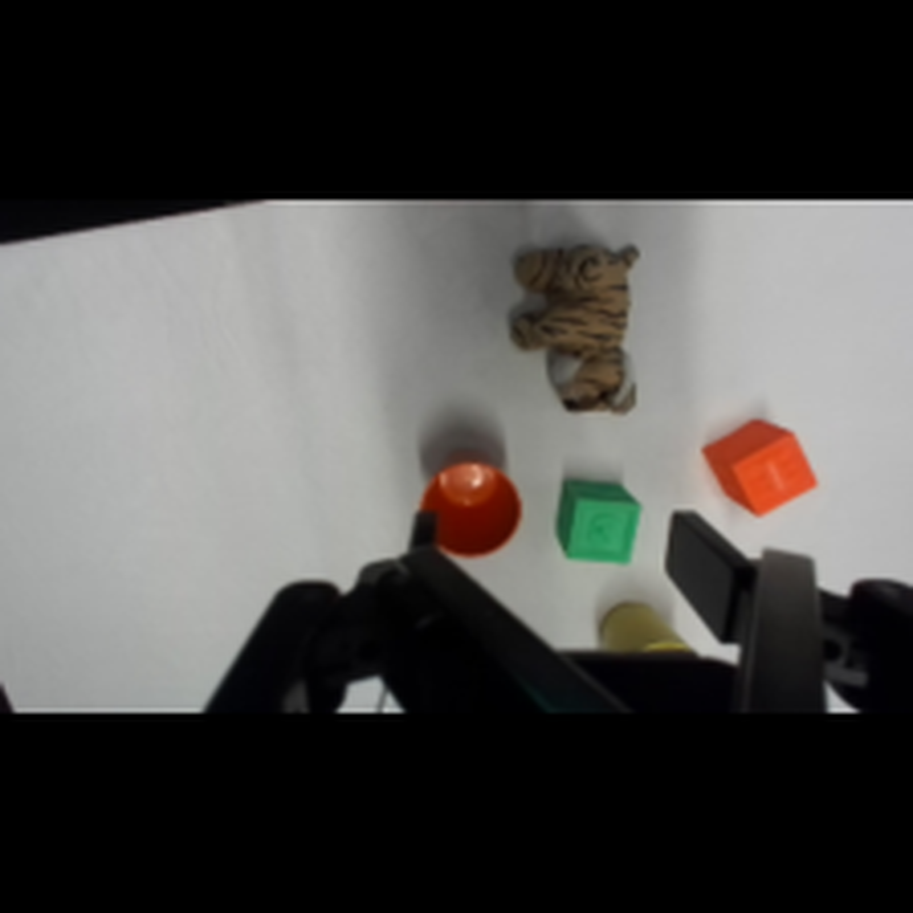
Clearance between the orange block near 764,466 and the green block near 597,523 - 74 mm
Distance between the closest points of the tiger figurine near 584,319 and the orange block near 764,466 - 90 mm
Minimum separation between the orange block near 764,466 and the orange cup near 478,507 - 170 mm
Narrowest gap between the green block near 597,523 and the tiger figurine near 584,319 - 68 mm
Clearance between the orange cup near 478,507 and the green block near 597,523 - 46 mm
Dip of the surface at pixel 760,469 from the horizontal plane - 4°
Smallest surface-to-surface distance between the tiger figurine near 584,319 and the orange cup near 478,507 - 74 mm
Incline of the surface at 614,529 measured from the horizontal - 1°
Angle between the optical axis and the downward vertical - 15°
